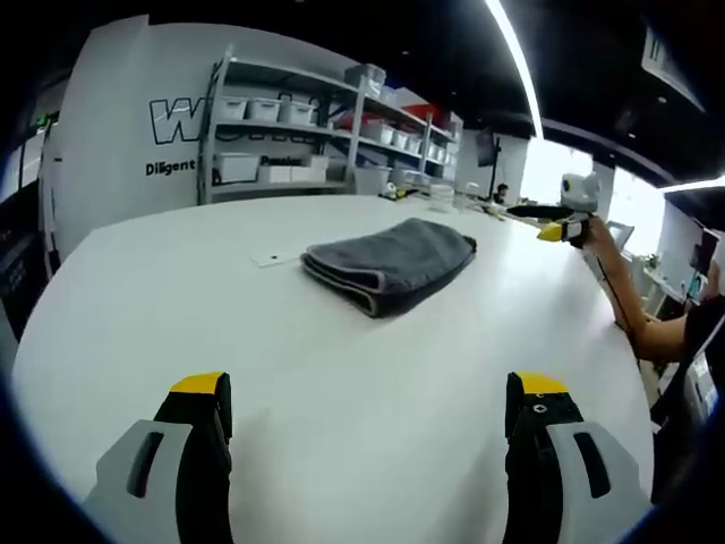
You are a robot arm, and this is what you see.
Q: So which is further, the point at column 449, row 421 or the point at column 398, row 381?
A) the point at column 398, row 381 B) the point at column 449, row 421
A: A
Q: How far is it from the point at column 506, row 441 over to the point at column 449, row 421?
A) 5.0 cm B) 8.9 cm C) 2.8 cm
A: A
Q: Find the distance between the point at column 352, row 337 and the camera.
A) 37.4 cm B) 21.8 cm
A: B
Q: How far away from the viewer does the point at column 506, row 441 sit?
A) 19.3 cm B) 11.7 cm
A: B
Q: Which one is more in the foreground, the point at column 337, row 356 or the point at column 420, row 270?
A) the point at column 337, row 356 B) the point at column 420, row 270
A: A
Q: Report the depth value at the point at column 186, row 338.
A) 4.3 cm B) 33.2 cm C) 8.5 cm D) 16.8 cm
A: D
